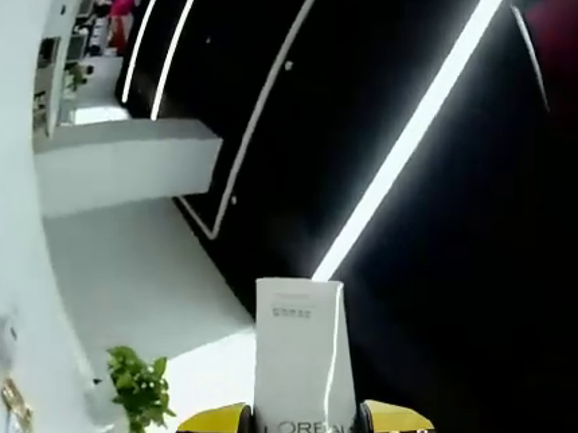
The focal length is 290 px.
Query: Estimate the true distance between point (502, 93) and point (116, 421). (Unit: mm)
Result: About 2653 millimetres, straight-line.
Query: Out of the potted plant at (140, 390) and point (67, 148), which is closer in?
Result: The potted plant at (140, 390), it seems.
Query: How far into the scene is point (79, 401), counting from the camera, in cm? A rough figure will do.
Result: I'd estimate 53 centimetres.
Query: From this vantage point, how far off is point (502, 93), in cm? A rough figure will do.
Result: Point (502, 93) sits about 140 centimetres away.
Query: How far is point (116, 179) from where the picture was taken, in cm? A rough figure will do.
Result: That's 256 centimetres.
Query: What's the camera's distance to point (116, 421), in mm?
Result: Somewhere near 655 millimetres.
